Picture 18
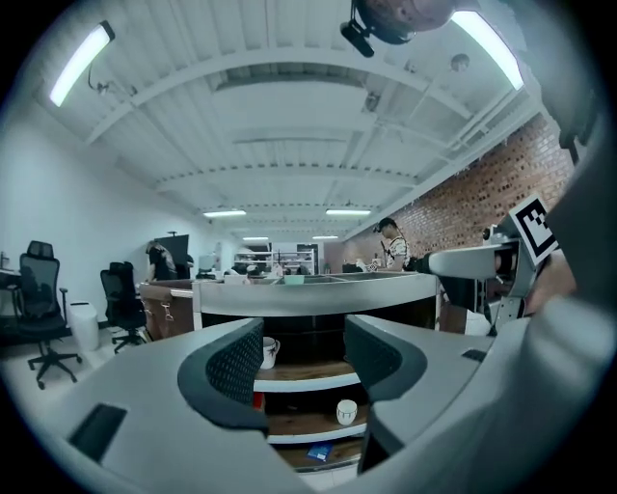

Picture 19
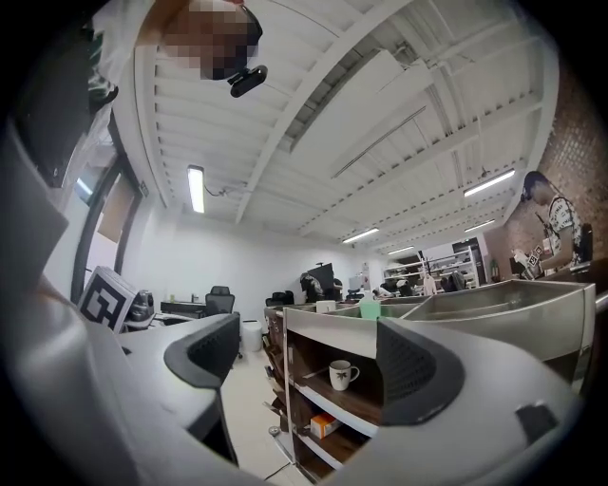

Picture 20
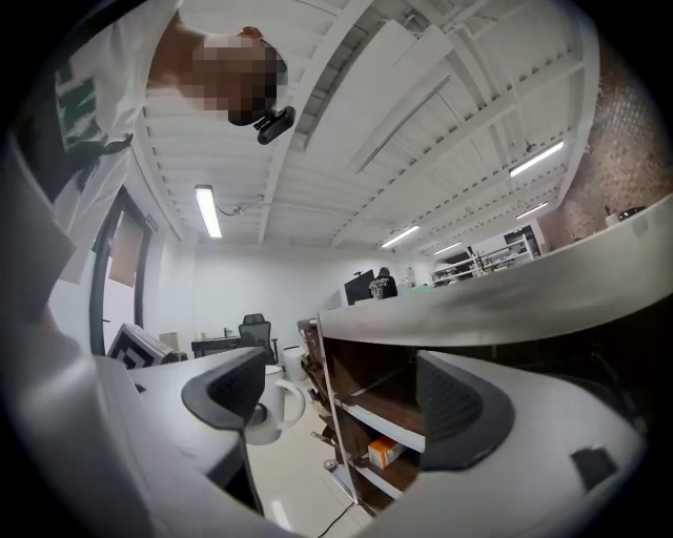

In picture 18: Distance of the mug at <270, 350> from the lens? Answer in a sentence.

The mug at <270, 350> has a depth from the camera of 0.42 m.

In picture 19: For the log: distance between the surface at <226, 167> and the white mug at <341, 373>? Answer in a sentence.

distance from the surface at <226, 167> to the white mug at <341, 373> is roughly 2.66 m

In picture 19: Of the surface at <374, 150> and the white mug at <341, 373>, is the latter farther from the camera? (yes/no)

No

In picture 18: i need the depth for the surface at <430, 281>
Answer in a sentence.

The surface at <430, 281> has a depth from the camera of 0.39 m.

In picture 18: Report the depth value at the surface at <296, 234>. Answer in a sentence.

The surface at <296, 234> lies at roughly 5.28 m from the camera.

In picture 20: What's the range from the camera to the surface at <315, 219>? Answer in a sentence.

Relative to the camera, the surface at <315, 219> sits at a depth of 3.17 m.

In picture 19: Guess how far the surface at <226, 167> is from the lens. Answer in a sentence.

The surface at <226, 167> is at a depth of 1.95 m.

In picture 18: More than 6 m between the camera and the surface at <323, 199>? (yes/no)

No

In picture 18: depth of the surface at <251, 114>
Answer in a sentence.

The camera is separated from the surface at <251, 114> by 1.11 m.

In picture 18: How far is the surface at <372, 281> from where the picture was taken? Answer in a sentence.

The surface at <372, 281> is at a depth of 0.37 m.

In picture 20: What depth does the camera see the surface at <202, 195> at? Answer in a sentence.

Relative to the camera, the surface at <202, 195> sits at a depth of 1.38 m.

